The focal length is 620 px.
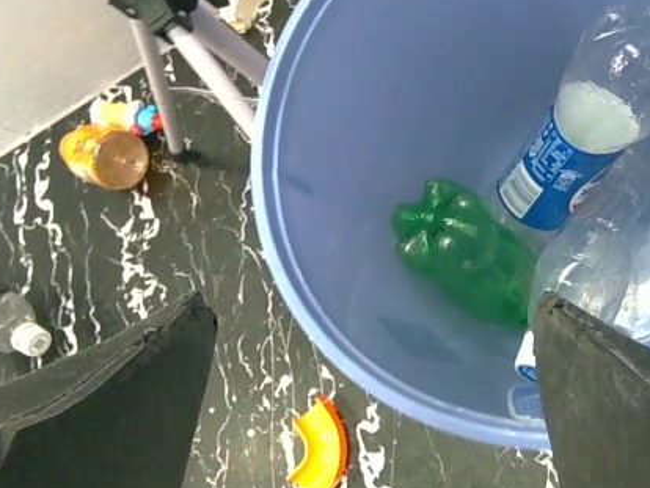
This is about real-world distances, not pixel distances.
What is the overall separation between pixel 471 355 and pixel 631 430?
0.850ft

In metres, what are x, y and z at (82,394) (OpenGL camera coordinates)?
(-0.033, -0.021, -0.088)

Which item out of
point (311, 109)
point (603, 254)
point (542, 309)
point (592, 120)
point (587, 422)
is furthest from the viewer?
point (603, 254)

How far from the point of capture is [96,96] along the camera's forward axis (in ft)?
2.53

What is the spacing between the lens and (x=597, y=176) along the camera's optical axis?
350mm

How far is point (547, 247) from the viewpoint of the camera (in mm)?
375

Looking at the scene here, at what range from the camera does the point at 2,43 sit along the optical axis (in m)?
0.68

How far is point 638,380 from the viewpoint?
87mm

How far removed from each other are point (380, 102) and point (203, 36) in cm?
12.7

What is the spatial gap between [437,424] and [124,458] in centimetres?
13.3

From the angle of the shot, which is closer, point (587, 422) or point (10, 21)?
point (587, 422)

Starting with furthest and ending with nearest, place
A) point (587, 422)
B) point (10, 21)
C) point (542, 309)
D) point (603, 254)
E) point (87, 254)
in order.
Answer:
point (87, 254) → point (10, 21) → point (603, 254) → point (542, 309) → point (587, 422)

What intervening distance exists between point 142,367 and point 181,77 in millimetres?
652

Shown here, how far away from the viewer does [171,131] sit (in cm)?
58.9

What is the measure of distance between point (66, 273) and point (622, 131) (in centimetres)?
61.5

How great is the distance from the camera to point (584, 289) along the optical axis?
0.34 m

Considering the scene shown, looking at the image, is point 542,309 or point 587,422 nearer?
point 587,422

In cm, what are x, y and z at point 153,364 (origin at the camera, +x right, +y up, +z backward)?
(-3.0, -2.1, -11.1)

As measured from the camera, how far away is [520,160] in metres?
0.37

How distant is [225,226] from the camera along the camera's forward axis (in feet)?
2.07

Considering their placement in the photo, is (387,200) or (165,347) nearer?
(165,347)

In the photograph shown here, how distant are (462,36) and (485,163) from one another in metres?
0.10

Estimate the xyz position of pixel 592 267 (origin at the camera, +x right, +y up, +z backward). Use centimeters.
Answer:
(15.5, -1.4, -34.5)
